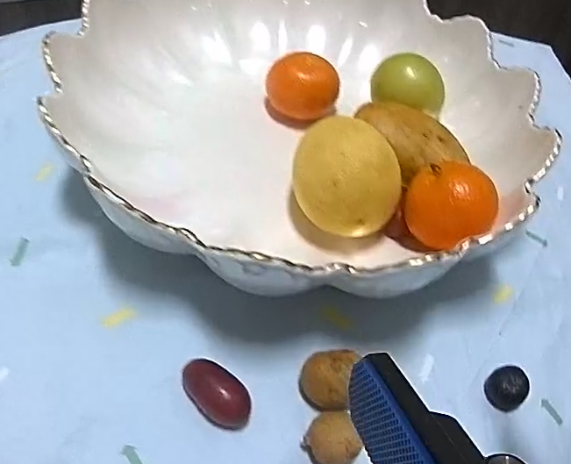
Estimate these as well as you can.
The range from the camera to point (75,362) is 214 mm.
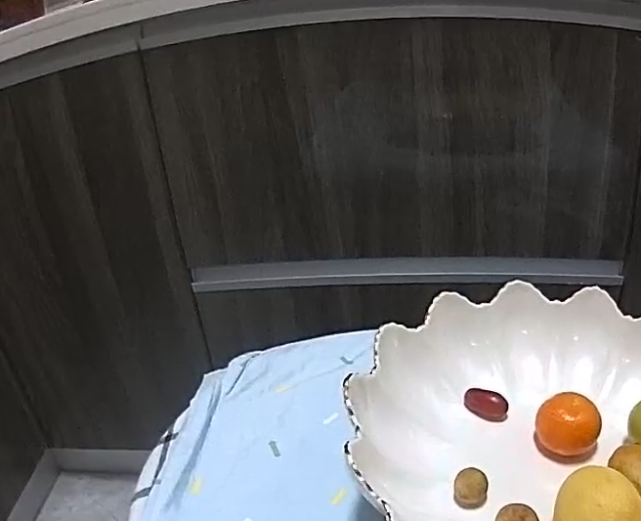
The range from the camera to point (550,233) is 725 mm.
